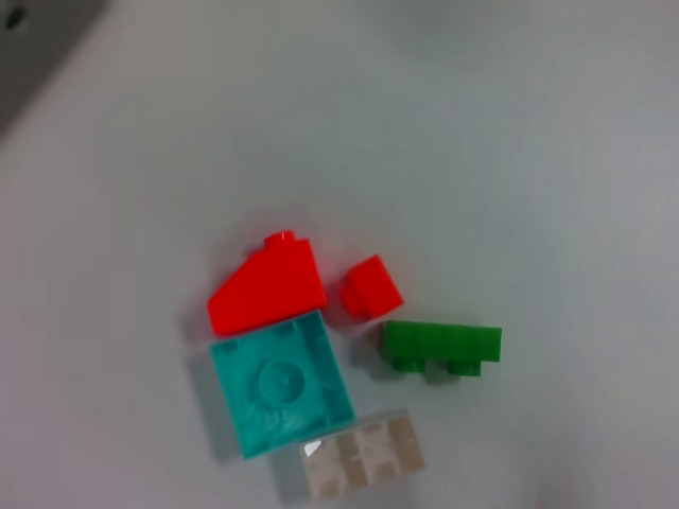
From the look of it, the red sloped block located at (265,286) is 18 cm from the camera.
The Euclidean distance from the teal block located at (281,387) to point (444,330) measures 5 cm.
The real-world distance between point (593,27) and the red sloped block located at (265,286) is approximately 13 cm.
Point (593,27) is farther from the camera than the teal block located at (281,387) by 3 cm.
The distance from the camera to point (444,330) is 18 cm.
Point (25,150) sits 19 cm from the camera.
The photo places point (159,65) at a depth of 19 cm.
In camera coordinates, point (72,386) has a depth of 18 cm.
